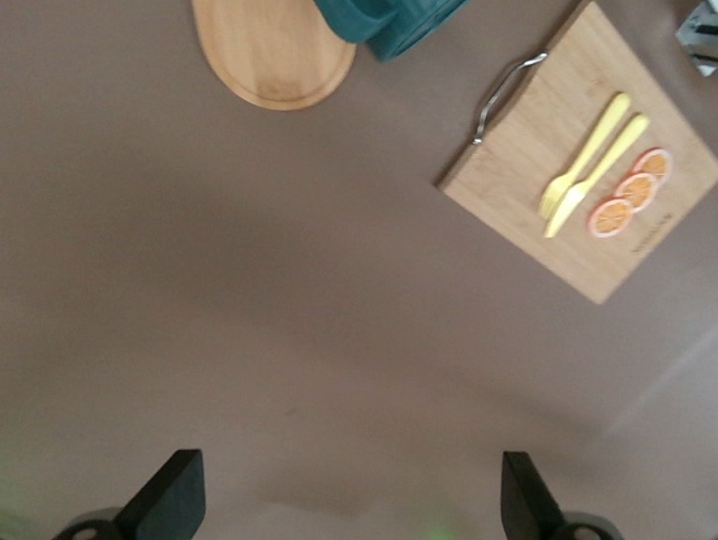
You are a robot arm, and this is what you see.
how much farther the point at (597, 158) is than the point at (21, 24) = 0.166 m
the point at (473, 162) observed depth = 0.558 m
the point at (267, 528) or the point at (686, 174) farther away = The point at (267, 528)
depth to the point at (662, 46) = 0.560 m
range to the point at (117, 425) = 0.635 m
